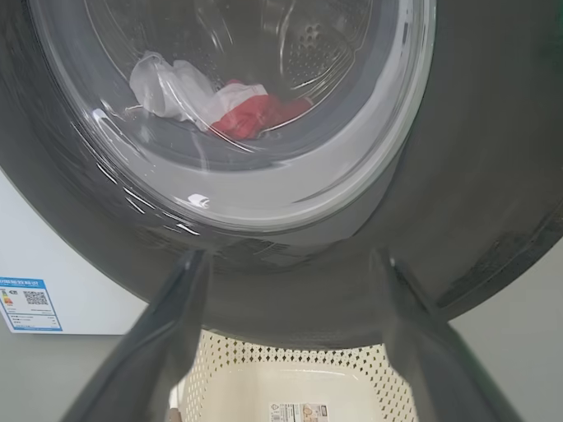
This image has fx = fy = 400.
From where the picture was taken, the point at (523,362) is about 65.6 cm away.
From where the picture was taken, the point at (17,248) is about 48.6 cm away.
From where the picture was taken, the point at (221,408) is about 54.2 cm away.
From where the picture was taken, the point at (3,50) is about 33.4 cm away.
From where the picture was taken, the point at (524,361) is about 65.9 cm away.
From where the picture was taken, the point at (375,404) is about 55.7 cm away.
